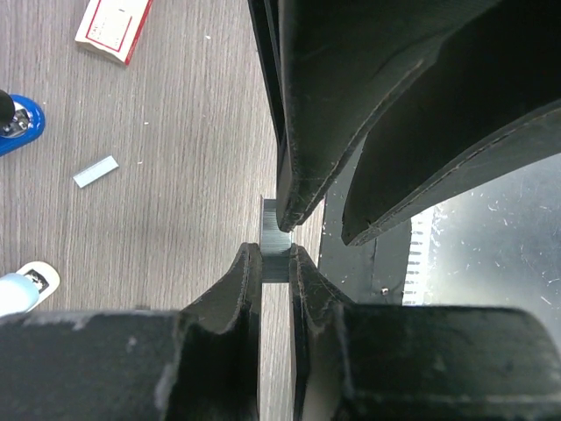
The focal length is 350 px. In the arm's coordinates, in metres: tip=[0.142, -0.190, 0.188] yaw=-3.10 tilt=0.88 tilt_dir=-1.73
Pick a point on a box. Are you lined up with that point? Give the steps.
Box: pixel (110, 30)
Going straight down, the gripper lands at: (273, 254)
Gap right in the picture ≈ -0.097 m
Gap up in the picture ≈ 0.163 m
Picture right, in the arm's axes = (cos(yaw), sin(yaw)) = (cos(-3.10), sin(-3.10)) = (-0.999, -0.042)
Picture up, in the arm's axes = (-sin(yaw), cos(yaw)) = (0.042, -0.999)
Move = gap right × picture right + gap up × picture up = -0.097 × (-0.999, -0.042) + 0.163 × (0.042, -0.999) = (0.104, -0.159) m
Target = tip + move = (0.142, -0.190) + (0.104, -0.159) = (0.246, -0.349) m
Distance to move = √(0.104² + (-0.159)²) = 0.190 m
Lined up (within 0.02 m)? 0.190 ≥ 0.02, so no
